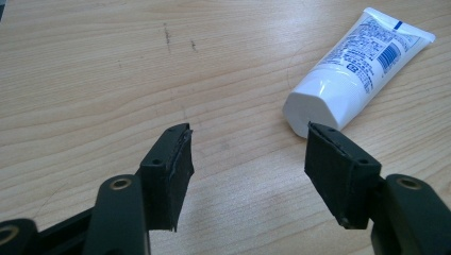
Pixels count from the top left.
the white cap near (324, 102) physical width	1.8 inches.
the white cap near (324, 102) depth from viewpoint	4.8 inches.
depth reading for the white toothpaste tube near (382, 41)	6.3 inches.
